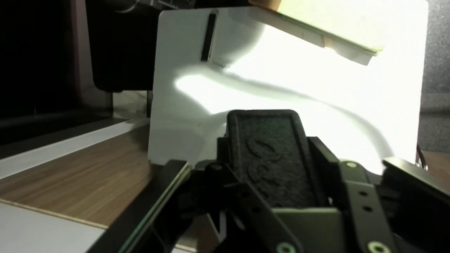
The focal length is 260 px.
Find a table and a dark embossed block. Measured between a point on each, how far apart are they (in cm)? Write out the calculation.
Table: at (179, 105), depth ≈ 33.1 cm
Dark embossed block: at (277, 167), depth ≈ 14.3 cm
Difference across the image ≈ 10.0 cm
Depth difference = 33.1 - 14.3 = 18.8 cm
Total distance = sqrt(difference across the image^2 + depth difference^2) = sqrt(10.0^2 + 18.8^2) = 21.3 cm
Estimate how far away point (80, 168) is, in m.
0.716
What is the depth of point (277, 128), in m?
0.162
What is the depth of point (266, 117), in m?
0.168
